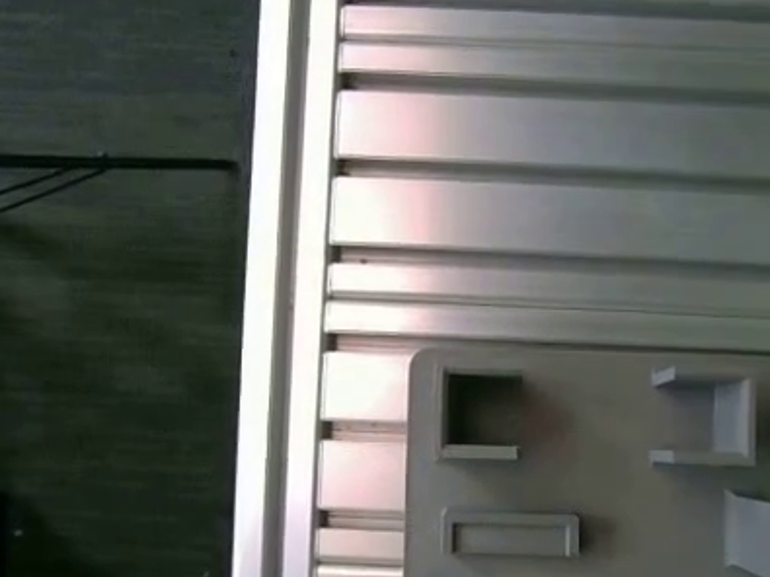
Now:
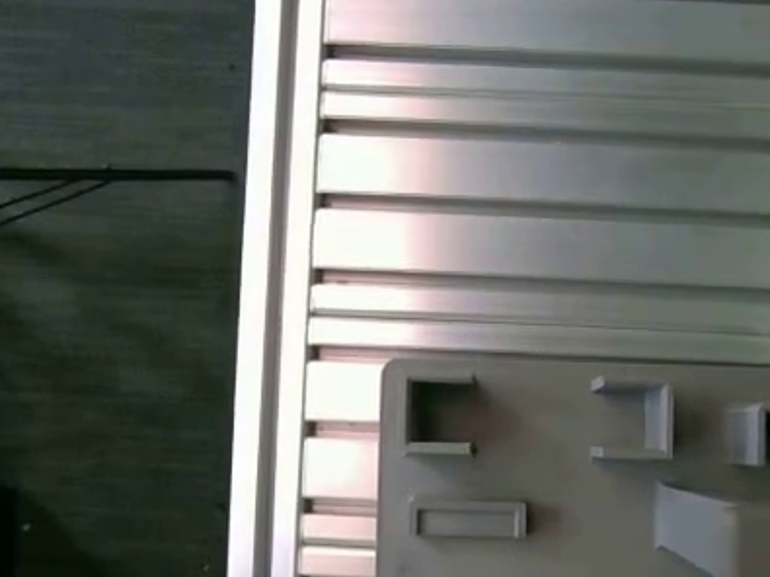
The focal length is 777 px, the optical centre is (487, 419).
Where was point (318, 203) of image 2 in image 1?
[336, 173]
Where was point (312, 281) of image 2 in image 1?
[329, 261]
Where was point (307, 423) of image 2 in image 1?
[322, 424]
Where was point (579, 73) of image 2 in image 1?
[636, 21]
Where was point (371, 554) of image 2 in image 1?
[398, 574]
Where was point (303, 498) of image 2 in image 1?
[318, 509]
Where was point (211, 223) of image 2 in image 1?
[211, 214]
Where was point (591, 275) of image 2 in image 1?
[650, 253]
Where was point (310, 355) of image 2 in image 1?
[327, 345]
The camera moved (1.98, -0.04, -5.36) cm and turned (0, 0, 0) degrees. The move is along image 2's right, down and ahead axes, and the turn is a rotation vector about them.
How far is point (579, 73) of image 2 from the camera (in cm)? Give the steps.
Match in image 1: (636, 21)
Lens distortion: small
With the camera's turn undone = (636, 21) rotated by (0, 0, 0) degrees = (636, 21)
Shift in x = 636 − 579 = 57 px
Pixels from centre = 636 − 487 = 149 px
Depth = (focal length × move right − pixels from centre × move ahead) ÷ shift = (777 × 1.98 − 149 × (-5.36)) ÷ 57 = (1538.46 − (-798.64)) ÷ 57 = 2337.1 ÷ 57 = 41.0 cm
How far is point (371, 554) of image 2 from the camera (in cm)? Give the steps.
Match in image 1: (398, 574)
Lens distortion: small
With the camera's turn undone = (398, 574) rotated by (0, 0, 0) degrees = (398, 574)
Shift in x = 398 − 371 = 27 px
Pixels from centre = 398 − 487 = -89 px
Depth = (focal length × move right − pixels from centre × move ahead) ÷ shift = (777 × 1.98 − (-89) × (-5.36)) ÷ 27 = (1538.46 − 477.04) ÷ 27 = 1061.42 ÷ 27 = 39.3 cm
